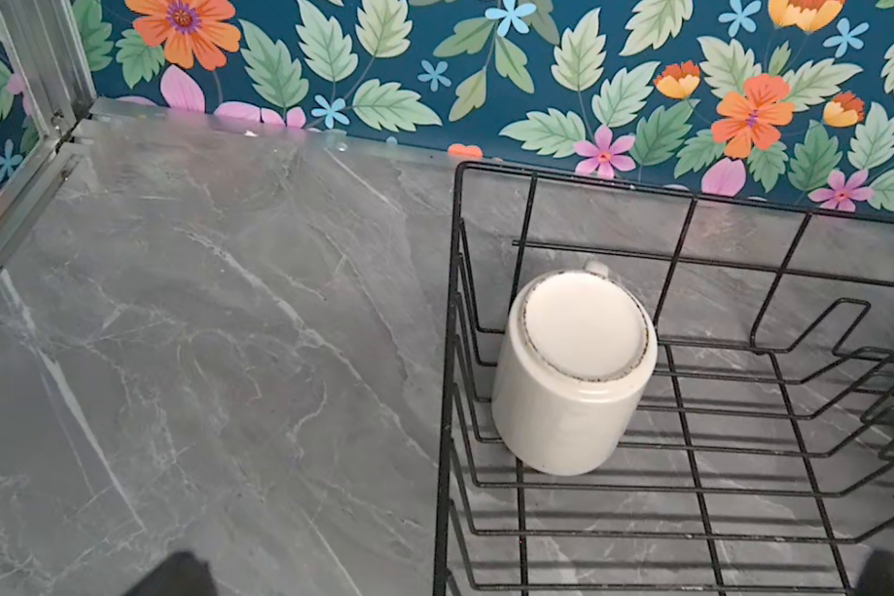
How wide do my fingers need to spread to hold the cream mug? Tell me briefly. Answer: The cream mug: about 3.1 in.
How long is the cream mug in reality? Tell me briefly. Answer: My estimate is 4.6 in.
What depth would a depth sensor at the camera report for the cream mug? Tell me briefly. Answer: Estimated at 13.2 in.
